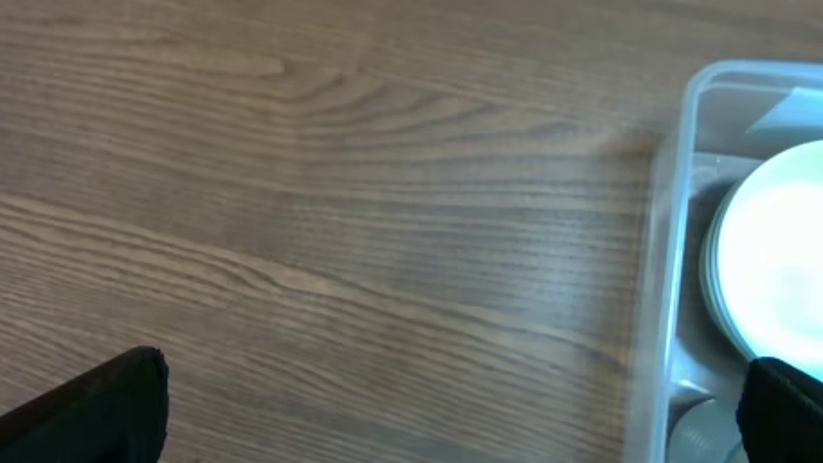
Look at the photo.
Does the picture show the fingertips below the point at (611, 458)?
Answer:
no
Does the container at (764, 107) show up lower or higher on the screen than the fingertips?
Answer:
higher
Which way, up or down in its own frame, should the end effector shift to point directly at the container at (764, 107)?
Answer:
down
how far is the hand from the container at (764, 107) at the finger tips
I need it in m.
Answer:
0.239
